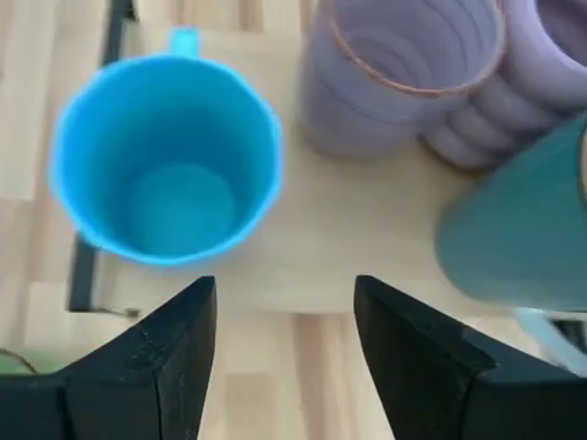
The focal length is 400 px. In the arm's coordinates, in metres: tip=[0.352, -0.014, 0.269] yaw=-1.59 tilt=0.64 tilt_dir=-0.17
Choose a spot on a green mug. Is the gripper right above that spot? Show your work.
Green mug: at (542, 237)
Spot straight below the gripper: (245, 311)
Gap right in the picture ≈ 0.124 m
Gap up in the picture ≈ 0.029 m
Picture right, in the arm's axes = (cos(yaw), sin(yaw)) = (cos(-1.59), sin(-1.59)) = (-0.019, -1.000)
Picture up, in the arm's axes = (-sin(yaw), cos(yaw)) = (1.000, -0.019)
Move = gap right × picture right + gap up × picture up = 0.124 × (-0.019, -1.000) + 0.029 × (1.000, -0.019) = (0.027, -0.125) m
Target = tip + move = (0.352, -0.014) + (0.027, -0.125) = (0.379, -0.139) m
Distance to move = √(0.027² + (-0.125)²) = 0.128 m
Lined up (within 0.02 m)? 0.128 ≥ 0.02, so no
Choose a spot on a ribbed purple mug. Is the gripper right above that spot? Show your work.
Ribbed purple mug: at (400, 55)
Spot straight below the gripper: (245, 311)
Gap right in the picture ≈ 0.088 m
Gap up in the picture ≈ 0.149 m
Picture right, in the arm's axes = (cos(yaw), sin(yaw)) = (cos(-1.59), sin(-1.59)) = (-0.019, -1.000)
Picture up, in the arm's axes = (-sin(yaw), cos(yaw)) = (1.000, -0.019)
Move = gap right × picture right + gap up × picture up = 0.088 × (-0.019, -1.000) + 0.149 × (1.000, -0.019) = (0.147, -0.091) m
Target = tip + move = (0.352, -0.014) + (0.147, -0.091) = (0.499, -0.105) m
Distance to move = √(0.147² + (-0.091)²) = 0.173 m
Lined up (within 0.02 m)? 0.173 ≥ 0.02, so no
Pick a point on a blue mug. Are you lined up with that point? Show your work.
Blue mug: at (166, 171)
Spot straight below the gripper: (245, 311)
Gap right in the picture ≈ -0.051 m
Gap up in the picture ≈ 0.084 m
Picture right, in the arm's axes = (cos(yaw), sin(yaw)) = (cos(-1.59), sin(-1.59)) = (-0.019, -1.000)
Picture up, in the arm's axes = (-sin(yaw), cos(yaw)) = (1.000, -0.019)
Move = gap right × picture right + gap up × picture up = -0.051 × (-0.019, -1.000) + 0.084 × (1.000, -0.019) = (0.085, 0.049) m
Target = tip + move = (0.352, -0.014) + (0.085, 0.049) = (0.437, 0.035) m
Distance to move = √(0.085² + 0.049²) = 0.098 m
Lined up (within 0.02 m)? 0.098 ≥ 0.02, so no
